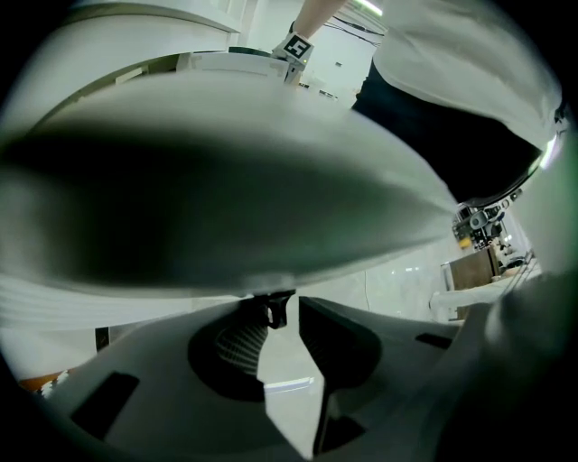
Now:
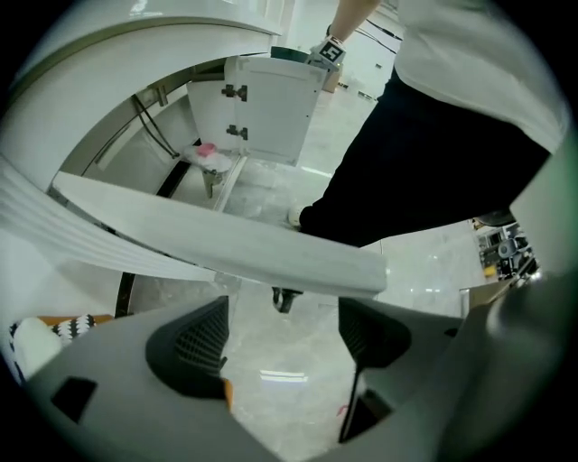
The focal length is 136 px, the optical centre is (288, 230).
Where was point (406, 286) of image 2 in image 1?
[391, 273]
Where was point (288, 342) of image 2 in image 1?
[286, 357]
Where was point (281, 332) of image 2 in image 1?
[277, 349]
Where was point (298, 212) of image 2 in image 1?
hidden
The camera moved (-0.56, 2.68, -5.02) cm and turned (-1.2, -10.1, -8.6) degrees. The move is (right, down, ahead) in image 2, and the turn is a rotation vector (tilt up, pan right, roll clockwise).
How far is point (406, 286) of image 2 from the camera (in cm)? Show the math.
In image 1: (391, 273)
Lens distortion: too large to triangulate
Depth: about 80.9 cm
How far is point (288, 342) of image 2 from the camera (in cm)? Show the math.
In image 1: (286, 357)
Lens distortion: too large to triangulate
Depth: about 56.4 cm
